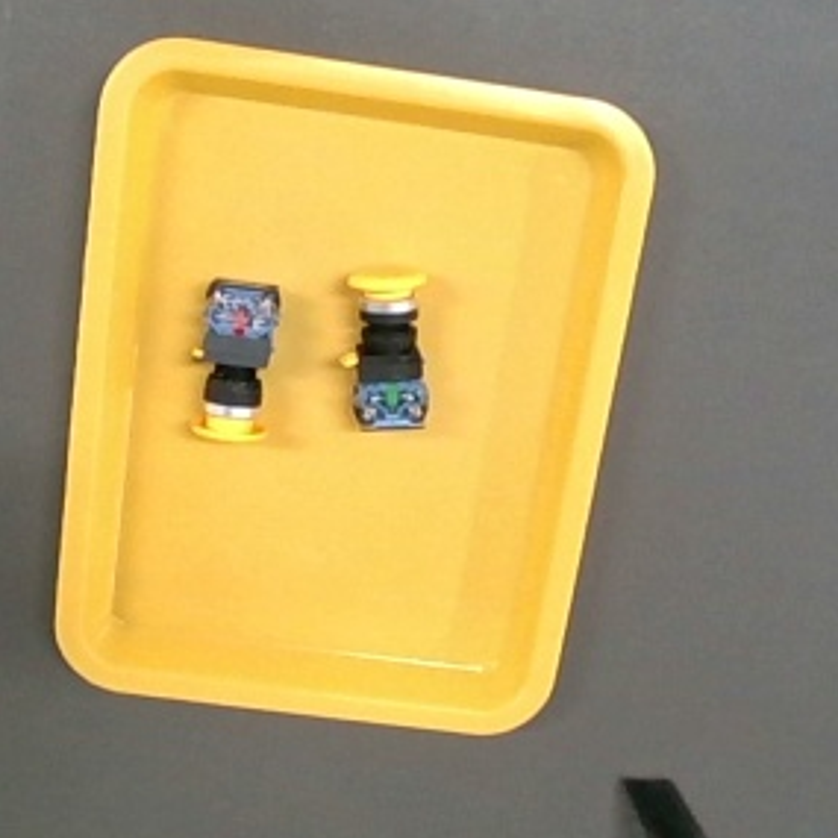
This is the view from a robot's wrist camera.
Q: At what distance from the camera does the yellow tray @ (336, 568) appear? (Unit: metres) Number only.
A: 0.619
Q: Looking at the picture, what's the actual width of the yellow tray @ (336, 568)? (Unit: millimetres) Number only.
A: 266
